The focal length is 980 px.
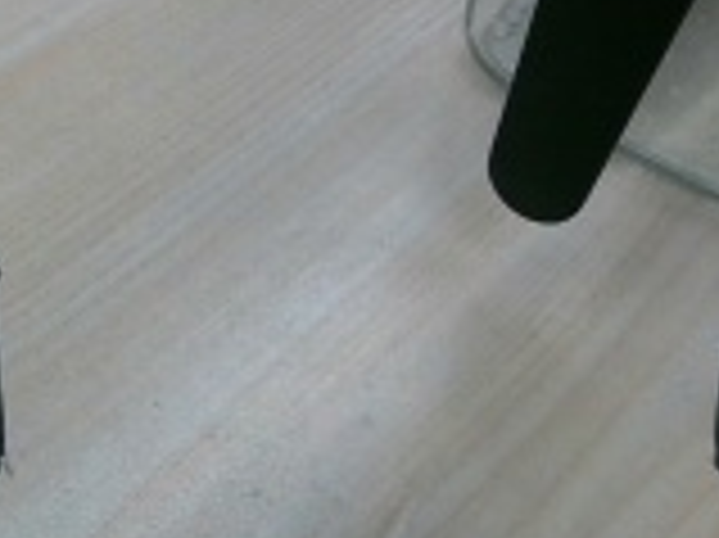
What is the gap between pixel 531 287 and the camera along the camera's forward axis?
165 millimetres

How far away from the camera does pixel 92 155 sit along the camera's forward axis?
0.170 m

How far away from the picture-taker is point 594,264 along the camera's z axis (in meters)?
0.169

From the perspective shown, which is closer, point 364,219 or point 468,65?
point 364,219

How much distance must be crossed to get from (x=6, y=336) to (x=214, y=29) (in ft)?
0.250

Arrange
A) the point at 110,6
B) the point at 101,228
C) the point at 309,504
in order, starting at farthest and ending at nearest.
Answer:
the point at 110,6 > the point at 101,228 > the point at 309,504

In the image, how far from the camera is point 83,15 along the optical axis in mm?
189

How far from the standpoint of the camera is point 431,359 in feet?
0.510

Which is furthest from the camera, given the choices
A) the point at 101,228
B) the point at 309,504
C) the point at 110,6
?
the point at 110,6

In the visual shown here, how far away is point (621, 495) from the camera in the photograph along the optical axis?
14.7 cm

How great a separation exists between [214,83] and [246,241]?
37mm

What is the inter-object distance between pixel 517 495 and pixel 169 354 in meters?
0.056

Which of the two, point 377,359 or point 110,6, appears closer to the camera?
point 377,359

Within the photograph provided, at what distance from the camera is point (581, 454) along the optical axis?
150mm

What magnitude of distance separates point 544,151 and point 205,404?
6.2cm

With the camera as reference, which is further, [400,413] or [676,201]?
[676,201]

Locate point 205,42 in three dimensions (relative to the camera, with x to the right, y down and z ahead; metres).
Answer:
(-0.030, -0.044, 0.188)

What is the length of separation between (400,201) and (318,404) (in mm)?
42

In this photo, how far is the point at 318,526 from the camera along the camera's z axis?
0.139 metres

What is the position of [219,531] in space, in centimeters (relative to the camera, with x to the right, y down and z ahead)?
(-2.0, 3.6, 13.7)

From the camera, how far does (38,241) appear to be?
0.159 metres

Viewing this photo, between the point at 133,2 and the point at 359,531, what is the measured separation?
0.376ft

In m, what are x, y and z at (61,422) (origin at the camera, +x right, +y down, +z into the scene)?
(-0.044, 0.023, 0.143)
